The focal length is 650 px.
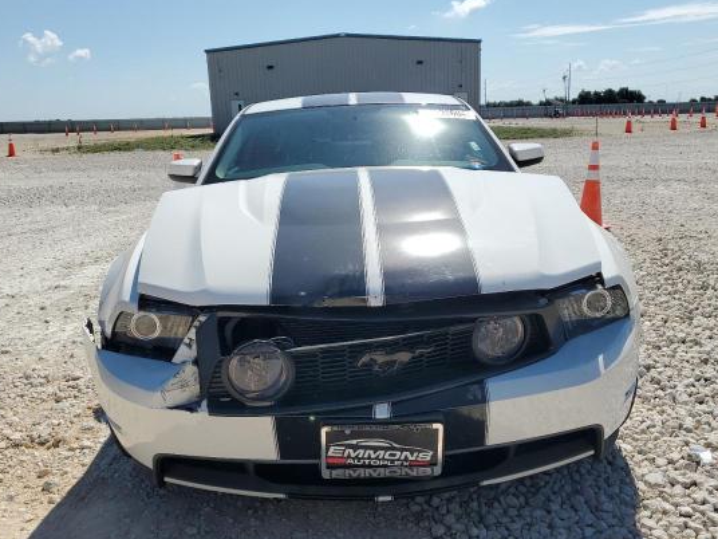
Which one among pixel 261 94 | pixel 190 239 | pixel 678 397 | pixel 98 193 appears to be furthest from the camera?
pixel 261 94

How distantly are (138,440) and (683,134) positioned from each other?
22406 mm

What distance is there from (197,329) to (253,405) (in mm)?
295

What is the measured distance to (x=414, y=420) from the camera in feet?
6.06

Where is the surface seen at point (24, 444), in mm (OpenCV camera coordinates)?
(-1443, 755, 2840)

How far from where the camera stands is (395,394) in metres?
1.90

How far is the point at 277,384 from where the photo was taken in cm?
193

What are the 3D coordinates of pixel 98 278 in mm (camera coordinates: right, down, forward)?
(-2138, 72, 5397)

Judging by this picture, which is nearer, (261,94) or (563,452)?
(563,452)

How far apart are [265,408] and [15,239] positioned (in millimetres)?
6330

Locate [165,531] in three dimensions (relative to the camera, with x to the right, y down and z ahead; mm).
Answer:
(-654, 886, 2218)

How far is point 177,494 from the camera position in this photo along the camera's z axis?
2.41m

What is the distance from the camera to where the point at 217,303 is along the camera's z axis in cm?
199

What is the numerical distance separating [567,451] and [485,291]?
0.57 metres

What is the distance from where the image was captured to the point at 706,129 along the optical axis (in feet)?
76.9

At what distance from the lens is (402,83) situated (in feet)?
98.4

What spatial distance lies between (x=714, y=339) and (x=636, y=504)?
1.73m

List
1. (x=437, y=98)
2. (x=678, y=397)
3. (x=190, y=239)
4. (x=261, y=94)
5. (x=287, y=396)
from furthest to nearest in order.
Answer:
1. (x=261, y=94)
2. (x=437, y=98)
3. (x=678, y=397)
4. (x=190, y=239)
5. (x=287, y=396)

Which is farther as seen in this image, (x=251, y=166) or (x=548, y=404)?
(x=251, y=166)

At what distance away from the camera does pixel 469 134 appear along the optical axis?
3.55 metres

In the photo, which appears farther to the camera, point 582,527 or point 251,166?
point 251,166

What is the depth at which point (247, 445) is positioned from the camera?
191 centimetres

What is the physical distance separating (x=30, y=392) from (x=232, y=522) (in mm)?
1653
